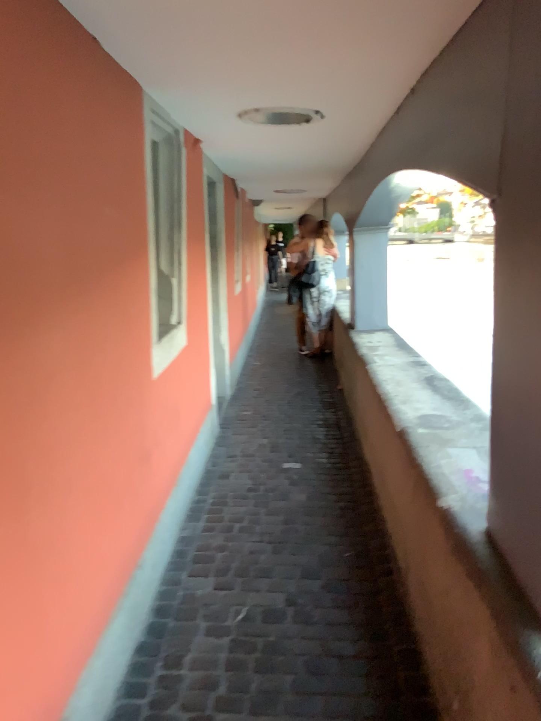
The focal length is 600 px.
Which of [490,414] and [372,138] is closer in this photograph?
[490,414]

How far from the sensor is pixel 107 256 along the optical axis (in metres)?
1.88

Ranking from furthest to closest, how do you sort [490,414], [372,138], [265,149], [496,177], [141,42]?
[265,149], [372,138], [141,42], [490,414], [496,177]

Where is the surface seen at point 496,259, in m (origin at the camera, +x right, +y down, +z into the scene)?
(0.55, -0.23, 1.44)

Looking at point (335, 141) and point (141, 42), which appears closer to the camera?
point (141, 42)

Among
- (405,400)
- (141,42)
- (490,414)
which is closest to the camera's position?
(490,414)

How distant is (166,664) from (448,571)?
97 cm

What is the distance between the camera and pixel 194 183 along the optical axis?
138 inches

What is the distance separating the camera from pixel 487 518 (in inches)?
61.7

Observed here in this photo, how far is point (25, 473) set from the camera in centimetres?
129

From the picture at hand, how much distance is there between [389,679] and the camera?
1883 millimetres

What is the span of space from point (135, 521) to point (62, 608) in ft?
2.24

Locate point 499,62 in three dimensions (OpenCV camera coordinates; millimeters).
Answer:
(521, -660, 1358)

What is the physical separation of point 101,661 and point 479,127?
1.86 meters

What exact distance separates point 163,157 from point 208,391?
185 centimetres

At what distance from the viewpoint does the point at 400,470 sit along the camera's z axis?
2512 mm

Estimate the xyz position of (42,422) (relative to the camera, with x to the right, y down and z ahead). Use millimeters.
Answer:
(-522, 161, 1374)

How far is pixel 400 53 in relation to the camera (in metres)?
1.91

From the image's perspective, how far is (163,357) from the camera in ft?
9.20

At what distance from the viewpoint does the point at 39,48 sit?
1.36 m

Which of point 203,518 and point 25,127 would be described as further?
point 203,518

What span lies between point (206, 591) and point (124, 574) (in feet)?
1.63

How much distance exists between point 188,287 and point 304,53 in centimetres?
177
